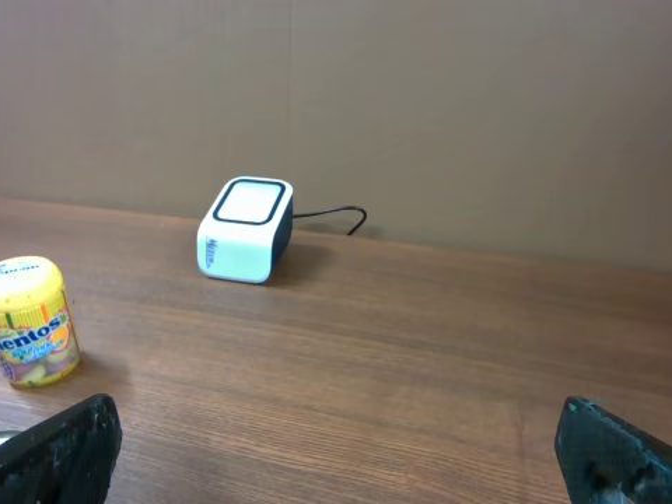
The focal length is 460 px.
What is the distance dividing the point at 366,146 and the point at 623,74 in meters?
0.310

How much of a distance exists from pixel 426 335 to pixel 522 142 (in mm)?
290

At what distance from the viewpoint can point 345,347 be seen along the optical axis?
1.368ft

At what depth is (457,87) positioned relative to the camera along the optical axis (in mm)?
555

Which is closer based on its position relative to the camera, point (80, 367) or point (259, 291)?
point (80, 367)

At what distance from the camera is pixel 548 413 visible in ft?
1.148

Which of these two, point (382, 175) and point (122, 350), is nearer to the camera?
point (122, 350)

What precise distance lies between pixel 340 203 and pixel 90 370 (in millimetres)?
384

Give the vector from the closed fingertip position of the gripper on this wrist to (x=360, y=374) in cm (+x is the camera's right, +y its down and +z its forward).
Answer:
(2.1, 6.9, 29.1)

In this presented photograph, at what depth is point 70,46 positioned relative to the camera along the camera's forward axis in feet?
2.100

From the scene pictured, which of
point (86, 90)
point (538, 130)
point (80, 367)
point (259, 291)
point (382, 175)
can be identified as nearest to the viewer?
point (80, 367)

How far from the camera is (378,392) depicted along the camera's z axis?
367 mm

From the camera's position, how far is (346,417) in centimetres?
34.1

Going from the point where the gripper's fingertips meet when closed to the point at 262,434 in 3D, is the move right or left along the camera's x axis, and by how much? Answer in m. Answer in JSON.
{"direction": "left", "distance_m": 0.053}

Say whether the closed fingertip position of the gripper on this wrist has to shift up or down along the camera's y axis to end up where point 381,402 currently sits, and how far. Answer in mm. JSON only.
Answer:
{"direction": "down", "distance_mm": 84}

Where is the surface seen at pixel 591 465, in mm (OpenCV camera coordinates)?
(47, 39, 82)

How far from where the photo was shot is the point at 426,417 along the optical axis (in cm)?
34.3

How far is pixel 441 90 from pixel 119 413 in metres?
0.487

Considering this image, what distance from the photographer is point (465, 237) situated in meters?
0.631

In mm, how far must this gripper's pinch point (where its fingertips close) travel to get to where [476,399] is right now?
302

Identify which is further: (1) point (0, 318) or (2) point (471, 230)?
(2) point (471, 230)

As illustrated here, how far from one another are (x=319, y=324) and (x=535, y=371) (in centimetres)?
20.1

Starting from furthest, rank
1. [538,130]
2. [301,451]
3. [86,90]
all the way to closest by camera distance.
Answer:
1. [86,90]
2. [538,130]
3. [301,451]

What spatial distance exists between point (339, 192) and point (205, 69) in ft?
0.811

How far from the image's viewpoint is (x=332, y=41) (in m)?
0.564

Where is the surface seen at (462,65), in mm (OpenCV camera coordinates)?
(153, -225, 543)

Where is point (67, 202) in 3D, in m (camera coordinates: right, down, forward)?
(-0.446, -0.083, 0.754)
